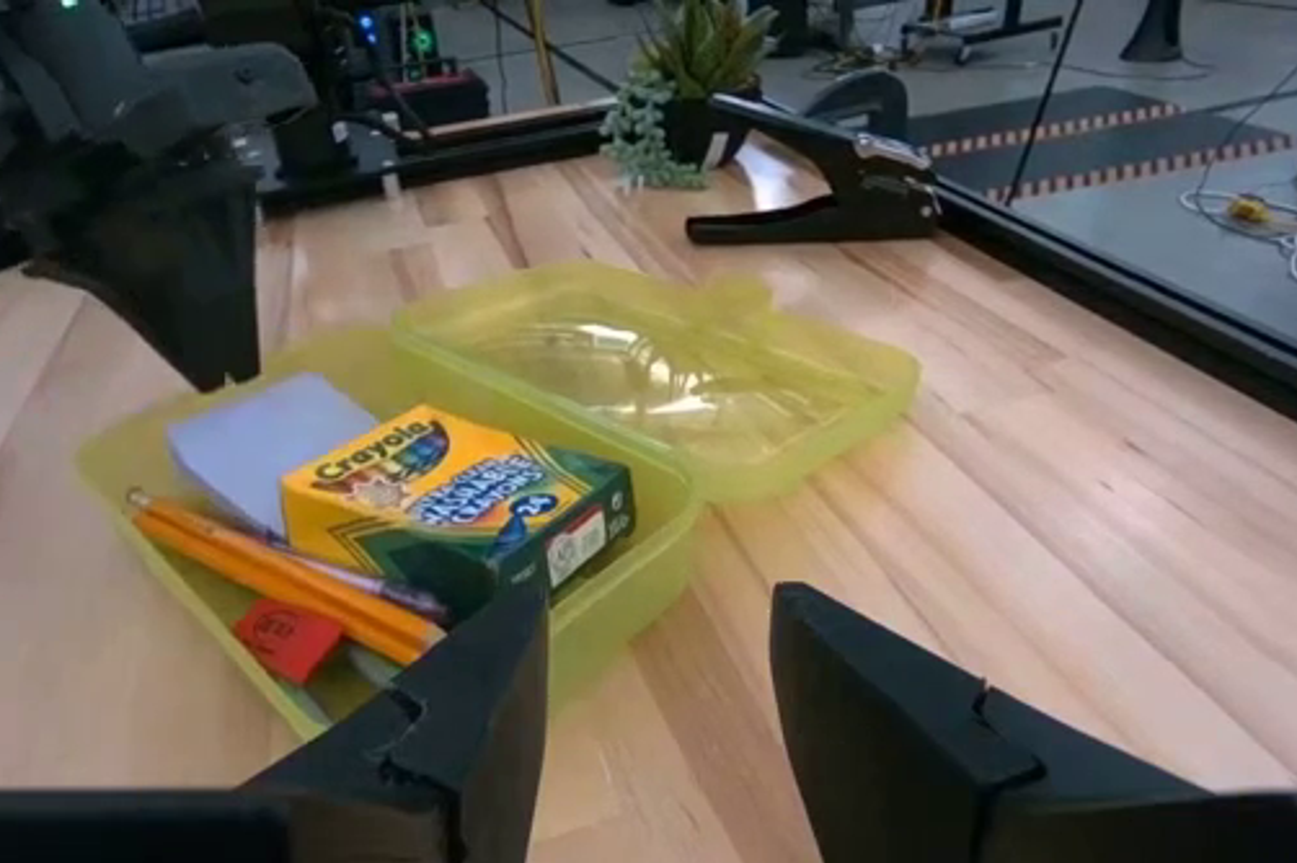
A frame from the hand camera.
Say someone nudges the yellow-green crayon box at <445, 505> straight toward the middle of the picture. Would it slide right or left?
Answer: Right.
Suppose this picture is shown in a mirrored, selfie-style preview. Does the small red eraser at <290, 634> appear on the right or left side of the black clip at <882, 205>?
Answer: Right.
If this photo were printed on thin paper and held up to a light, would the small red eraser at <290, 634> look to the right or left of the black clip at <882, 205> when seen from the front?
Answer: Left.
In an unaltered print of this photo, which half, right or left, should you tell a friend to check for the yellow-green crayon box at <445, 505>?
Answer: Left.
